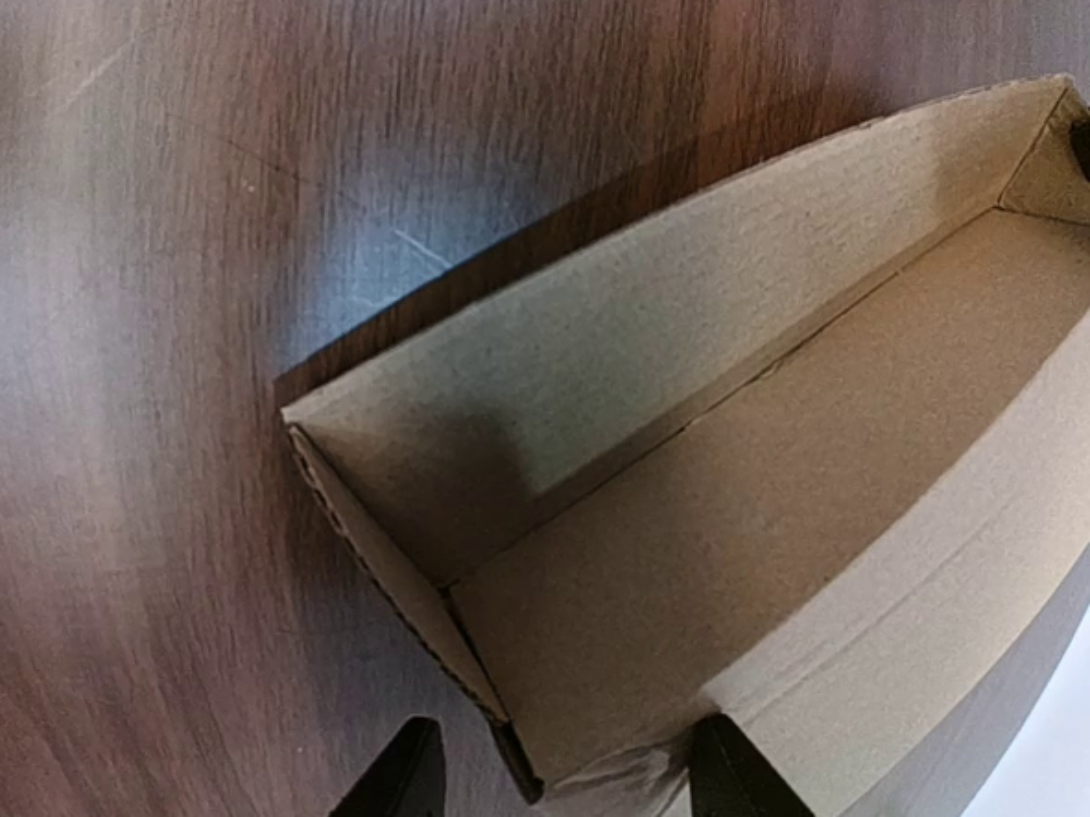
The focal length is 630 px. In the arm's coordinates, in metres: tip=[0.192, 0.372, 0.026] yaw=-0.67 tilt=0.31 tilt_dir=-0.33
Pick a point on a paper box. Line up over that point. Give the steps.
Paper box: at (751, 530)
Spot straight below the gripper: (566, 749)
Offset right in the picture ≈ 0.032 m
Offset up in the picture ≈ 0.033 m
Picture right, in the arm's axes = (cos(yaw), sin(yaw)) = (cos(-0.67), sin(-0.67)) = (0.784, -0.621)
Picture up, in the arm's axes = (-sin(yaw), cos(yaw)) = (0.621, 0.784)
Move = offset right × picture right + offset up × picture up = 0.032 × (0.784, -0.621) + 0.033 × (0.621, 0.784) = (0.046, 0.006) m
Target = tip + move = (0.192, 0.372) + (0.046, 0.006) = (0.238, 0.378) m
Distance to move = √(0.046² + 0.006²) = 0.046 m
Lined up to begin with (within 0.02 m)? 0.046 ≥ 0.02, so no
